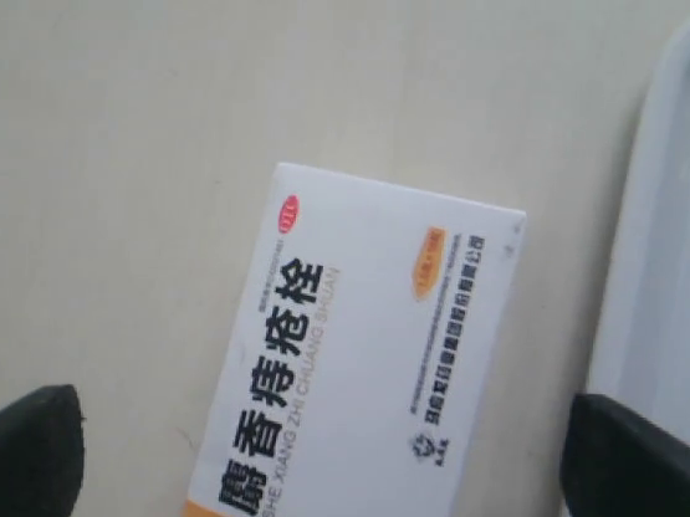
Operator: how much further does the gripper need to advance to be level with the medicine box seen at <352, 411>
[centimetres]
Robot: Roughly 0.9 cm.
